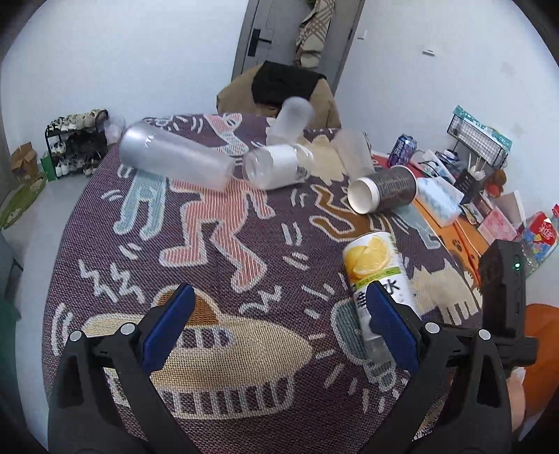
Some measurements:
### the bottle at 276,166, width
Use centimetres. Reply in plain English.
The bottle at 276,166 has a width of 6.9 cm.

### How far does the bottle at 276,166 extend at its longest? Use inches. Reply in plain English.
The longest visible dimension of the bottle at 276,166 is 4.7 in.

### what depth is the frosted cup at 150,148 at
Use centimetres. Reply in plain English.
The frosted cup at 150,148 is at a depth of 26.8 cm.

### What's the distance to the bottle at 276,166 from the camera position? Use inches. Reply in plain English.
The z-distance from the camera to the bottle at 276,166 is 12.2 in.

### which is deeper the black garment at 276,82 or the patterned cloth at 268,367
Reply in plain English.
From the camera's viewpoint, the farther of the black garment at 276,82 and the patterned cloth at 268,367 is the black garment.

